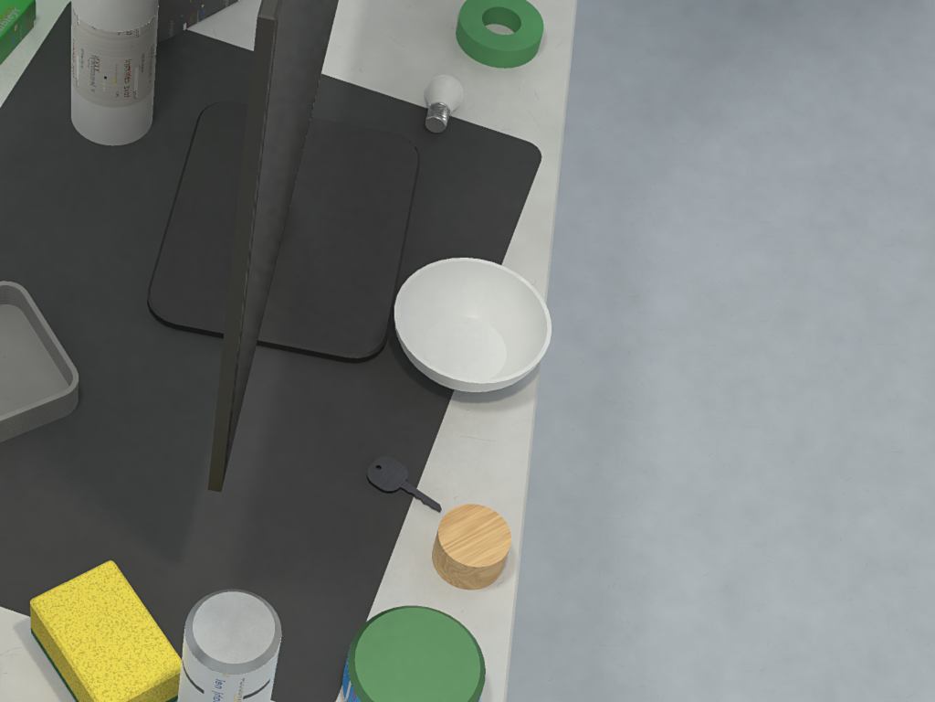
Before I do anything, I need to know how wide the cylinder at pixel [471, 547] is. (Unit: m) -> About 0.05 metres
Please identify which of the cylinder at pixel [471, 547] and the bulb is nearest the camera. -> The cylinder
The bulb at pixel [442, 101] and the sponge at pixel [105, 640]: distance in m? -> About 0.53 metres
